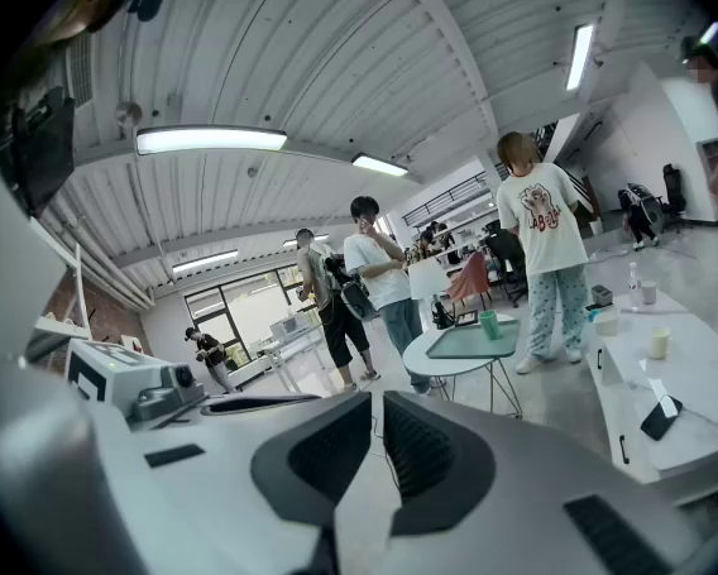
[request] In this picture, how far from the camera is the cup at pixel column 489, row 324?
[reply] 0.56 metres.
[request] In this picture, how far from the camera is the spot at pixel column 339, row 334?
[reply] 1.81 metres.
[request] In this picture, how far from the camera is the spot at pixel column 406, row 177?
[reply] 3.61 metres.
